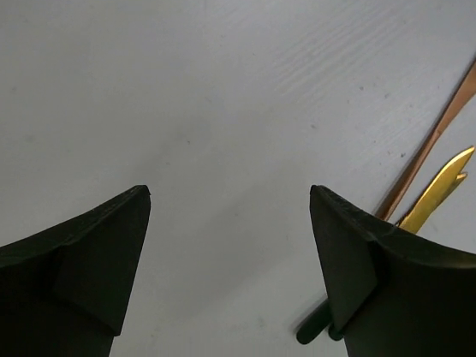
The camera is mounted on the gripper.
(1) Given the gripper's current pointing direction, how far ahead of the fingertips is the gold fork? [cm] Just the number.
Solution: 6.3
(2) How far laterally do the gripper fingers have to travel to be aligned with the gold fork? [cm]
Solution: right by 16.5
